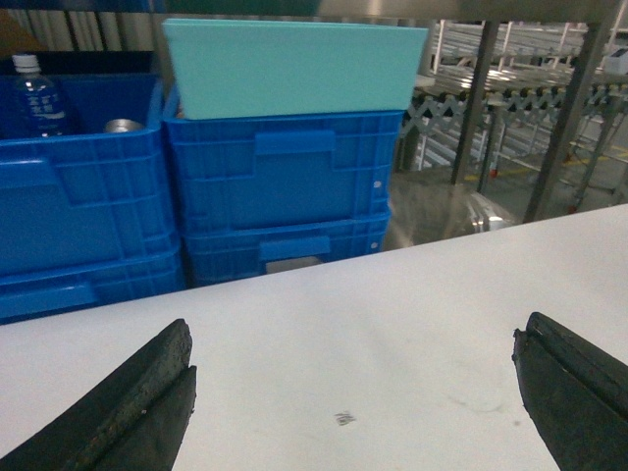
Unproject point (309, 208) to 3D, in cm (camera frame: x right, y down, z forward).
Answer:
(-1.9, -5.2, 58.1)

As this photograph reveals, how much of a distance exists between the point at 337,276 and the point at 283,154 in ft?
0.599

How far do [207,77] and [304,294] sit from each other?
287 mm

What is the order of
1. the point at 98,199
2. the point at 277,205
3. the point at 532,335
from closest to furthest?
1. the point at 532,335
2. the point at 98,199
3. the point at 277,205

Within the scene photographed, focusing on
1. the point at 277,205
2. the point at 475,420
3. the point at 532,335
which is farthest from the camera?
the point at 277,205

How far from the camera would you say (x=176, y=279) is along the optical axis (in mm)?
537

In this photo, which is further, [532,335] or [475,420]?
[475,420]

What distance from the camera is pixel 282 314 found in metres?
0.489

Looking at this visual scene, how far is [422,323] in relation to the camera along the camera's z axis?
1.587 feet

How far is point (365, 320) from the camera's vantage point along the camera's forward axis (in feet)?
1.594

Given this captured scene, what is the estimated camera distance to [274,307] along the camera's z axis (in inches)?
19.66

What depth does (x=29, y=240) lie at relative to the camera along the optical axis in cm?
44.4

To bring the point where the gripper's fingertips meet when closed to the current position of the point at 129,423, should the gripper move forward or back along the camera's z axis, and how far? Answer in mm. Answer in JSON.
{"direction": "back", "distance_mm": 28}

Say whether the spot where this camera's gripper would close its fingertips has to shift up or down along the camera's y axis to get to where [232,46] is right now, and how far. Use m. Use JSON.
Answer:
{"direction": "up", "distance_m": 0.241}

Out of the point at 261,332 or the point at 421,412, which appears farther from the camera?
the point at 261,332

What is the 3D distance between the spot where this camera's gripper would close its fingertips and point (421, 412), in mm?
316

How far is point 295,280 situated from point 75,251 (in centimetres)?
27.1

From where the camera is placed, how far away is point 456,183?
58.89 inches

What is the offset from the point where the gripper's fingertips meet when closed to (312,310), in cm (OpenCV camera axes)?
(-2.2, 6.0, 39.6)

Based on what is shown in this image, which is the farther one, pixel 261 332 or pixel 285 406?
pixel 261 332

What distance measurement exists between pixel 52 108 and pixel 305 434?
26.25 inches

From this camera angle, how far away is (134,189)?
0.456 metres

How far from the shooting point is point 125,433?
0.071 metres

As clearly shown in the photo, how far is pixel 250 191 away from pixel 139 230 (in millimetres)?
147

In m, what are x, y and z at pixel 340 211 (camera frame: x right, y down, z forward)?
(0.026, -0.049, 0.599)

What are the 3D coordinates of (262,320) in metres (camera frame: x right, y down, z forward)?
(-0.073, 0.092, 0.479)

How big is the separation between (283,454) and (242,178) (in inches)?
13.17
